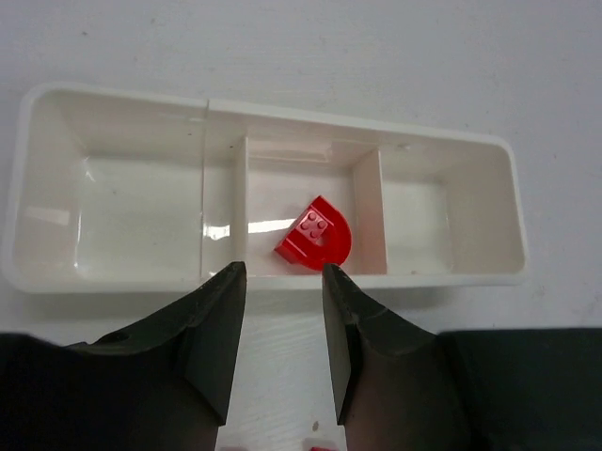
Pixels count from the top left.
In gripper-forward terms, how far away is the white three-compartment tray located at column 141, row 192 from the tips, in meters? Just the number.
0.082

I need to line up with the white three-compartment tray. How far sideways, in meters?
0.095 left

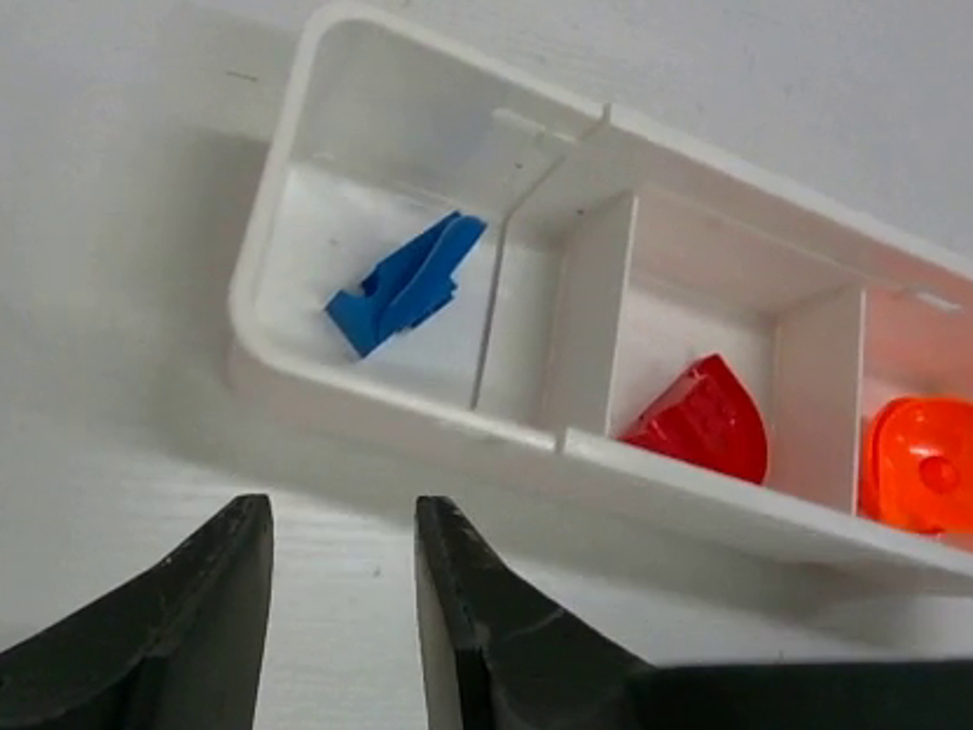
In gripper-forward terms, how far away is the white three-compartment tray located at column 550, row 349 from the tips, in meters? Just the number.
0.115

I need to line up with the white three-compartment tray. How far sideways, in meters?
0.056 right

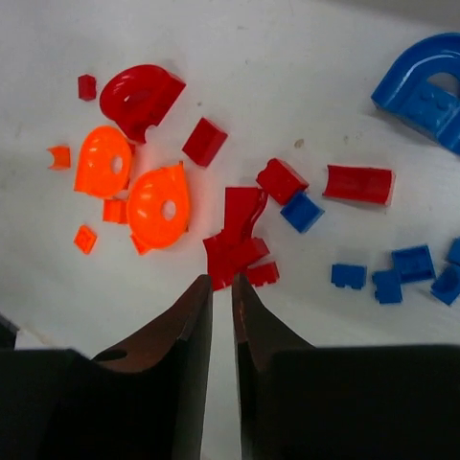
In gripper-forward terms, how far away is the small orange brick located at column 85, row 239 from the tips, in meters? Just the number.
0.094

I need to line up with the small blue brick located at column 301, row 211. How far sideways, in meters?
0.039 right

